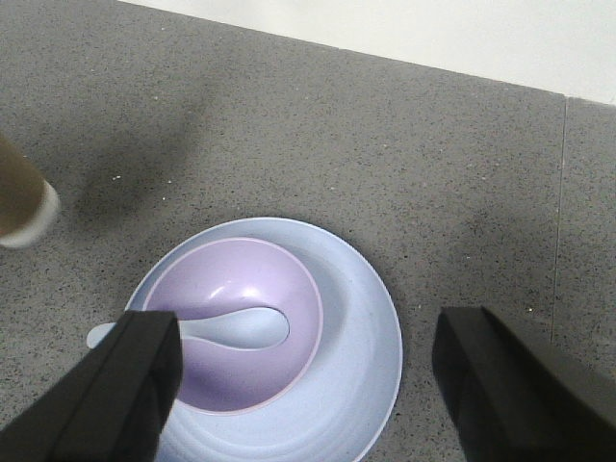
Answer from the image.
> What depth would a depth sensor at the camera report for point x=470, y=38? Report lengths in inches. Format: JSON
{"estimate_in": 21.4}
> What depth would a depth sensor at the camera report for point x=300, y=429? Report lengths in inches. Format: JSON
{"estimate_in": 14.2}
> What depth would a depth sensor at the camera report for point x=439, y=43? Report lengths in inches. Format: JSON
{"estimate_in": 22.1}
> What depth would a depth sensor at the camera report for point x=414, y=381? Report lengths in inches. Format: JSON
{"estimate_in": 15.2}
> What depth would a depth sensor at the camera report for point x=506, y=76? Report lengths in inches. Format: JSON
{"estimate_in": 22.4}
> What depth would a depth sensor at the camera report for point x=511, y=242? Report lengths in inches. Format: JSON
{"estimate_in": 18.1}
> Checking: how far is point x=472, y=142 from my camera right now? Report lengths in inches. Format: JSON
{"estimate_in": 20.7}
> I'd like to know the distance between point x=470, y=38 and point x=511, y=242. Report lengths in inches. Format: JSON
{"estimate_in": 9.5}
